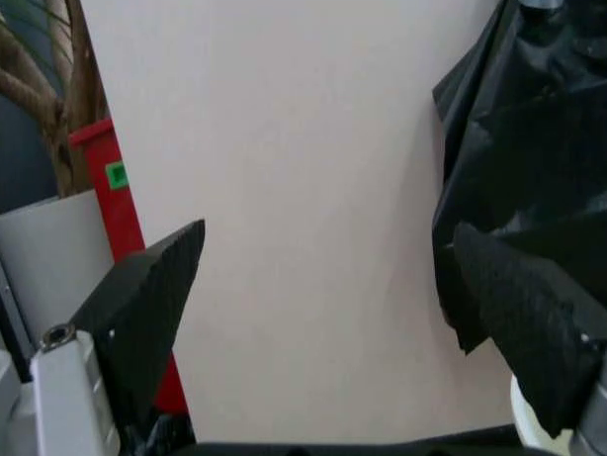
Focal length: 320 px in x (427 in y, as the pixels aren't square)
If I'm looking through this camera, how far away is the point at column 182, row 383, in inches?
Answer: 22.3 inches
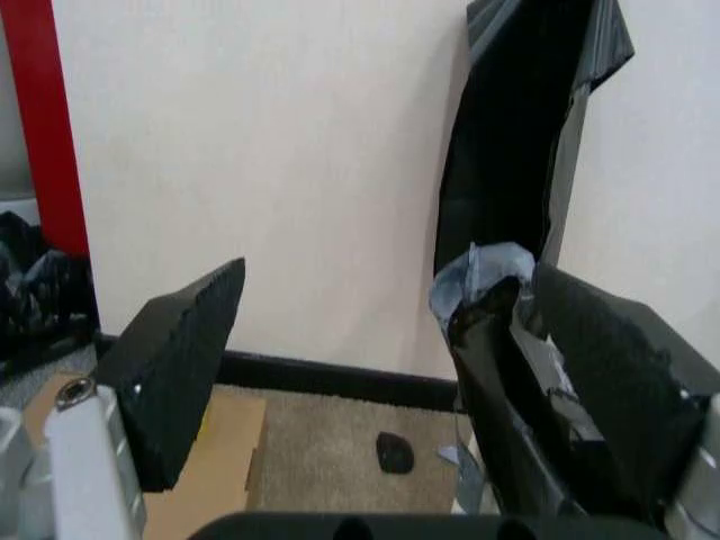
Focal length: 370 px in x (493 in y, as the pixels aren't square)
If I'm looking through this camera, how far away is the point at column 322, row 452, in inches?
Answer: 22.1 inches
